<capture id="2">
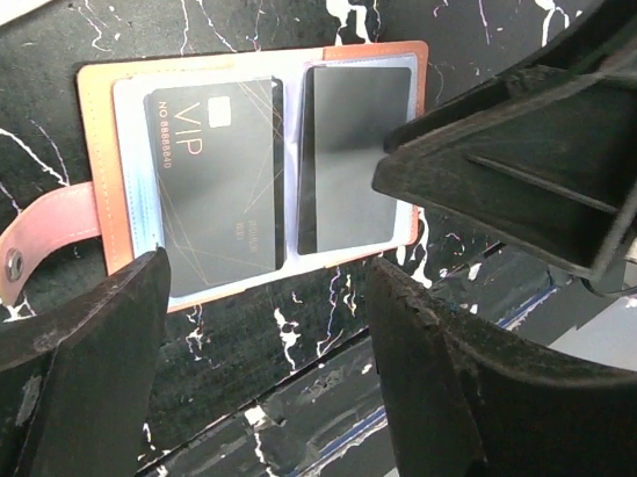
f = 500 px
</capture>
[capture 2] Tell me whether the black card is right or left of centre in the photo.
Left
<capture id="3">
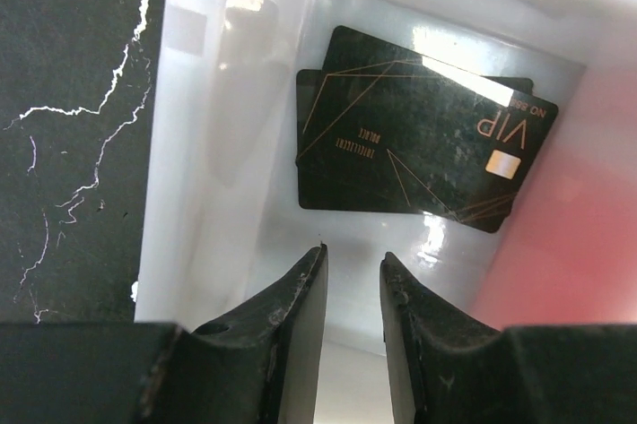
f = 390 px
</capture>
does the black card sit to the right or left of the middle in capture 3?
Right
